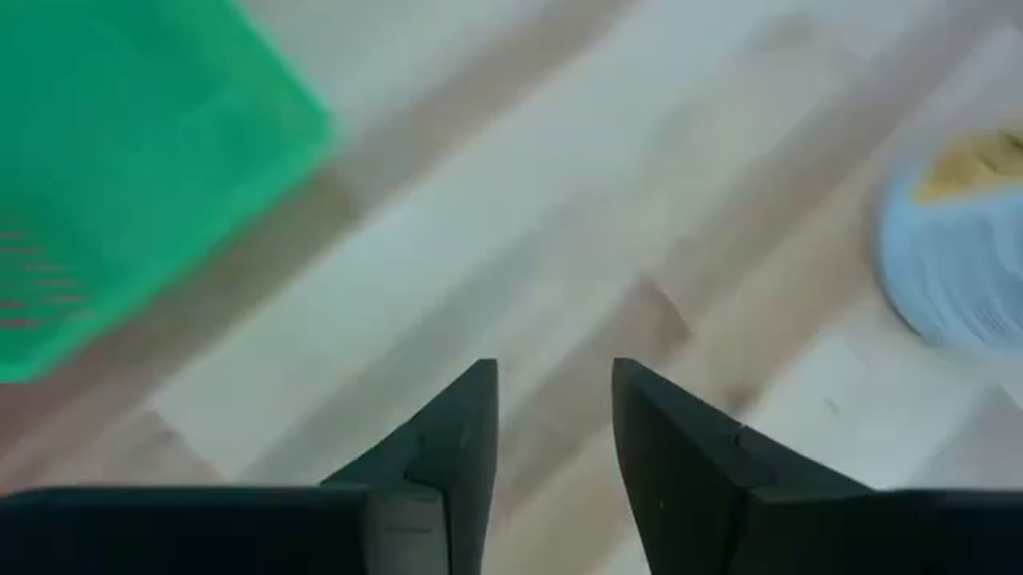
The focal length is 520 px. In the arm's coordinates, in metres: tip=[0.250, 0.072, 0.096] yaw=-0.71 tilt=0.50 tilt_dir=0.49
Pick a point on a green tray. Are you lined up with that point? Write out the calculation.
Green tray: at (165, 125)
Going straight down, the gripper lands at: (490, 368)
Gap right in the picture ≈ -0.126 m
Gap up in the picture ≈ 0.092 m
Picture right, in the arm's axes = (cos(yaw), sin(yaw)) = (cos(-0.71), sin(-0.71)) = (0.758, -0.652)
Picture up, in the arm's axes = (-sin(yaw), cos(yaw)) = (0.652, 0.758)
Move = gap right * picture right + gap up * picture up = -0.126 * (0.758, -0.652) + 0.092 * (0.652, 0.758) = (-0.036, 0.152) m
New position = tip + move = (0.250, 0.072) + (-0.036, 0.152) = (0.214, 0.224) m
Distance to move = sqrt((-0.036)^2 + 0.152^2) = 0.156 m
Lined up (within 0.02 m)? 0.156 >= 0.02, so no
